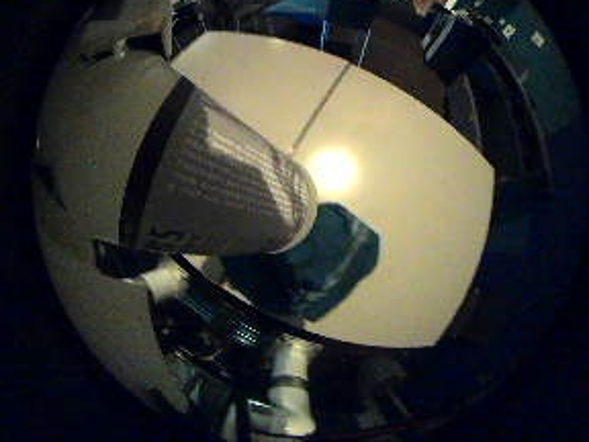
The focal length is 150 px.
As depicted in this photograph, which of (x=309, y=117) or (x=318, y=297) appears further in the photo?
(x=309, y=117)

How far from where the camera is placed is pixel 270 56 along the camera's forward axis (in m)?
0.352

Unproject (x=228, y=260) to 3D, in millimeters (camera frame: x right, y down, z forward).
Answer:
(-161, 103, 372)

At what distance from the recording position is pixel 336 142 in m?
0.365

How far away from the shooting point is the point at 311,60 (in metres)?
0.344

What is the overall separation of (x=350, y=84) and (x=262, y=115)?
31.1cm

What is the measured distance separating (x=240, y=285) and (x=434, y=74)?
306.4 centimetres

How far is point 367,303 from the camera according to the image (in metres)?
0.383

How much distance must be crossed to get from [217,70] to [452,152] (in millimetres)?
947

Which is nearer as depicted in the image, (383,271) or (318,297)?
(318,297)

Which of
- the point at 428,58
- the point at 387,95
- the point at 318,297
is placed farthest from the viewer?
the point at 428,58

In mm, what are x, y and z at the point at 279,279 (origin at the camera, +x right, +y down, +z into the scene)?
(-36, 133, 352)

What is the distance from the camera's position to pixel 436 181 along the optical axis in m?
0.349

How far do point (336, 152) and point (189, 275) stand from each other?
0.583m

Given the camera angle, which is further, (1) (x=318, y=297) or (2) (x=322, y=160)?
(2) (x=322, y=160)

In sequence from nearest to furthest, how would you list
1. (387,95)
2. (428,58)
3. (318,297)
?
(318,297), (387,95), (428,58)

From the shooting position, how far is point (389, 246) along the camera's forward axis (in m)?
0.371

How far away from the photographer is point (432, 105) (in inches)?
39.36

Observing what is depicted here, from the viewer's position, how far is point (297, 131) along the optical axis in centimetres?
35.8

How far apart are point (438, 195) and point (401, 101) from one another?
13.69 inches

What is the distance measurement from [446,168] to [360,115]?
0.352 metres

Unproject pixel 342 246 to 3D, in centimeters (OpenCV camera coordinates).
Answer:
(9.5, 5.4, 30.7)

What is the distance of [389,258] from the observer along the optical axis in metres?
0.373
